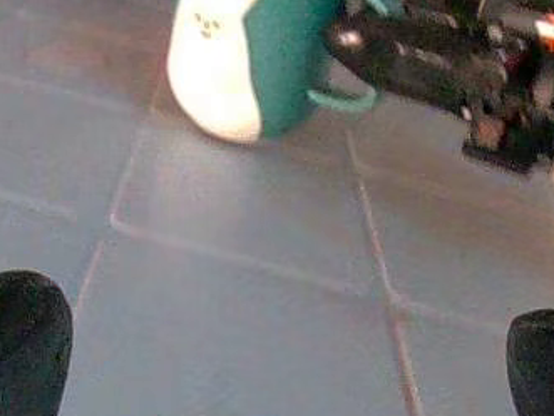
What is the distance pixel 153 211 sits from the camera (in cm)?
26.6

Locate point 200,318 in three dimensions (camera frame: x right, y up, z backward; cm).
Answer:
(-2.5, -3.6, -21.5)

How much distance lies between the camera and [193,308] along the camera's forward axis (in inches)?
8.59

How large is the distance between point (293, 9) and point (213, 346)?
5.88 inches

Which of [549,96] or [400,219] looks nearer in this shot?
[549,96]

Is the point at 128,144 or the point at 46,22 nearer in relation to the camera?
the point at 128,144

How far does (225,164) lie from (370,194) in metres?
0.068

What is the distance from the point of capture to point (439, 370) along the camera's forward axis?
0.218m

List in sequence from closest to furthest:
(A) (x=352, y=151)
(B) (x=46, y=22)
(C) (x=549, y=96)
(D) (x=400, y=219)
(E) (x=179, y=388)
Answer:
(E) (x=179, y=388), (C) (x=549, y=96), (D) (x=400, y=219), (A) (x=352, y=151), (B) (x=46, y=22)

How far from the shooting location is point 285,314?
0.226 meters

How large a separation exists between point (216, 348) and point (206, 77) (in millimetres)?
138

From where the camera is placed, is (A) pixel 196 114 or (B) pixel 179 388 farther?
(A) pixel 196 114

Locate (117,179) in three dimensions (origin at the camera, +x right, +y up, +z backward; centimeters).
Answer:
(-6.6, 1.1, -28.1)

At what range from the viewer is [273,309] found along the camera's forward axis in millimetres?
228

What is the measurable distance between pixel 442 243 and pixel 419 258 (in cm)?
2.1

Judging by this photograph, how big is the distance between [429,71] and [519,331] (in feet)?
0.582

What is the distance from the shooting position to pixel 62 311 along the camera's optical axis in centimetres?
9.4

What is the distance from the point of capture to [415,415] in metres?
0.197

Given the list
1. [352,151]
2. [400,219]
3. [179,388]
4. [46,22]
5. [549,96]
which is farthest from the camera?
[46,22]

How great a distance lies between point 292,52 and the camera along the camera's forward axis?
0.975ft

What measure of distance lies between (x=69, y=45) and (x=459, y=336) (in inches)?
11.30

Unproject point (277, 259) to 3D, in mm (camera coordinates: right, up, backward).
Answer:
(0, -20, -254)

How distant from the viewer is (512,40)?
0.249 meters
